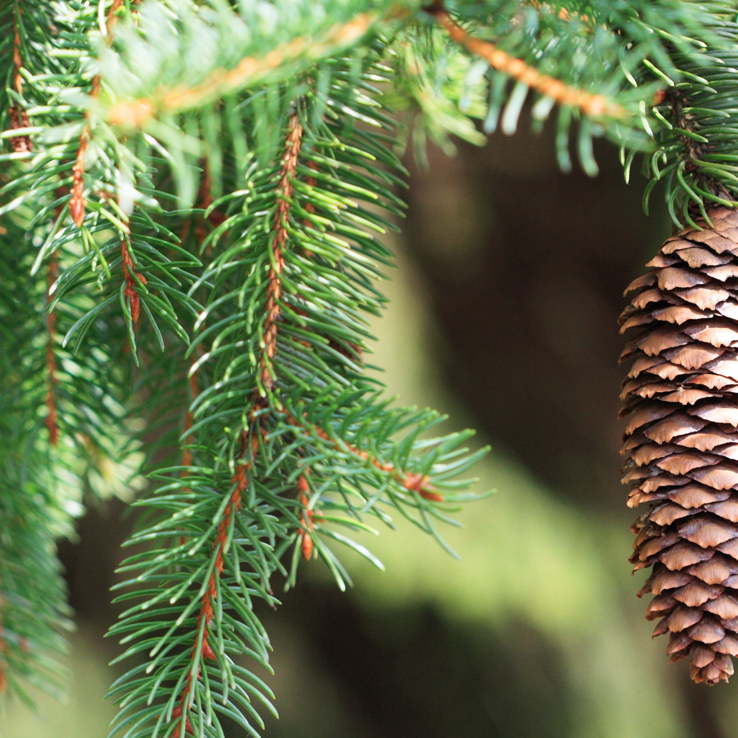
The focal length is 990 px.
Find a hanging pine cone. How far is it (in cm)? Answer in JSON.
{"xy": [706, 436], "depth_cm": 25.8}
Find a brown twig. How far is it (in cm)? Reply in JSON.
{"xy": [205, 615], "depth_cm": 24.6}
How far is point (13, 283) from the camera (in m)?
0.34
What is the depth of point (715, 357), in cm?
25.9
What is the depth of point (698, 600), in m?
0.26
